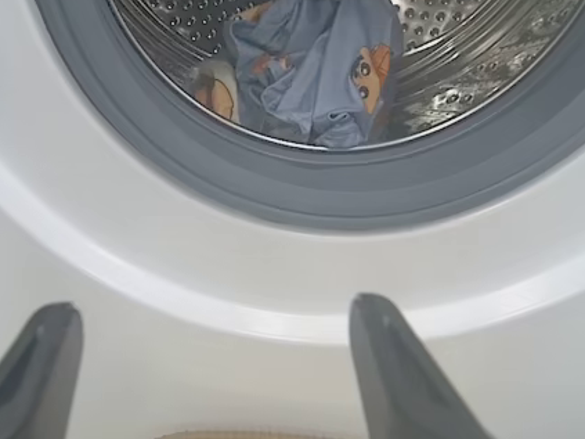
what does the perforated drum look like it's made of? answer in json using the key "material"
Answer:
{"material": "metal"}
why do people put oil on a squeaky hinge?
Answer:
oil reduces the friction between the moving parts, which stops the squeak.
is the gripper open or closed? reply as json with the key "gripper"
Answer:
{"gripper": "open"}
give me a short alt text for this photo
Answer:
blue printed fabric inside a washer drum
please estimate depth for point x=151, y=265
Answer in a sentence.
Answer:
The z-distance from the camera to point x=151, y=265 is 40.6 cm.
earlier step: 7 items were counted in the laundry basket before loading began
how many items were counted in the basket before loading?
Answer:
7 items were counted in the laundry basket before loading.
What's the range from the camera to point x=533, y=366? Answer in a sentence.
Answer:
Point x=533, y=366 sits 44.7 cm from the camera.
Depth of point x=260, y=323 from the viewer? Answer in a sentence.
Answer:
Point x=260, y=323 appears at a camera distance of 42.6 cm.
I want to know how far the point near x=318, y=61 is from the camera. Answer in a sentence.
Answer:
The photo places the point near x=318, y=61 at a depth of 45.6 cm.
